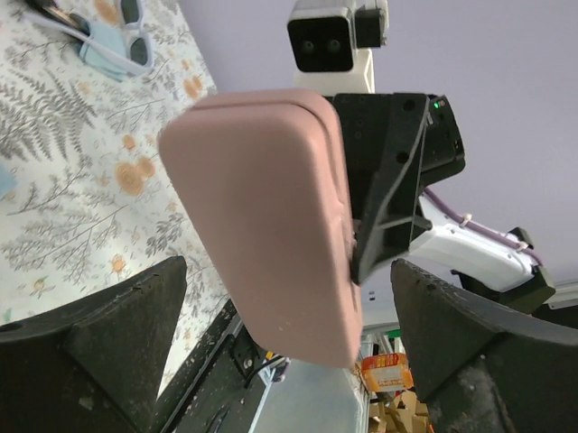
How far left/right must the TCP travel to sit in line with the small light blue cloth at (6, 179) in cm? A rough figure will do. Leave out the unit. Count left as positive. +26
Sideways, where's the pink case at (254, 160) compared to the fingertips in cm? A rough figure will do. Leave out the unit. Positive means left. +1
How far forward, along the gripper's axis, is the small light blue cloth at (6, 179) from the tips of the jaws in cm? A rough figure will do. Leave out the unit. 15
